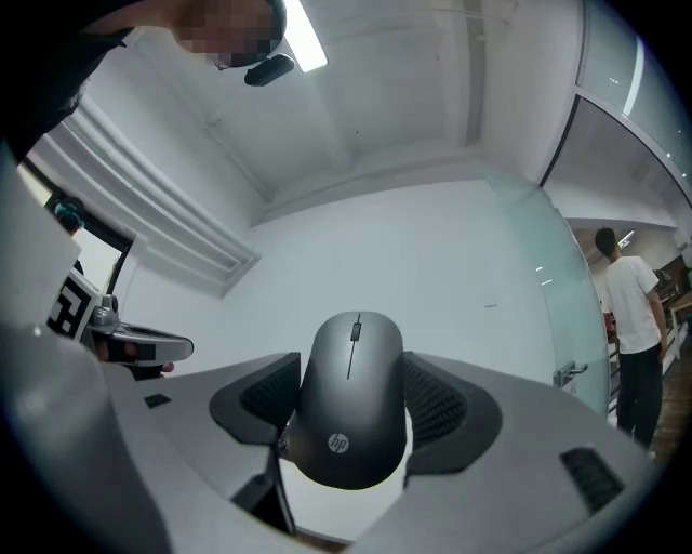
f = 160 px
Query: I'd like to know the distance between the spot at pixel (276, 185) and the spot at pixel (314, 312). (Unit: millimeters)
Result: 2154 mm
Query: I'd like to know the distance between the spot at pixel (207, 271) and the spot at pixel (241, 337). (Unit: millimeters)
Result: 818 mm
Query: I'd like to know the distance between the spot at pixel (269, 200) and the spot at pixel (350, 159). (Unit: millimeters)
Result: 1331 mm
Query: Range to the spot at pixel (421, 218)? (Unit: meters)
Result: 1.146 m
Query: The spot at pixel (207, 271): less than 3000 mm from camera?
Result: yes
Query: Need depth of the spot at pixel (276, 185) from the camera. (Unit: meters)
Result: 2.210 m
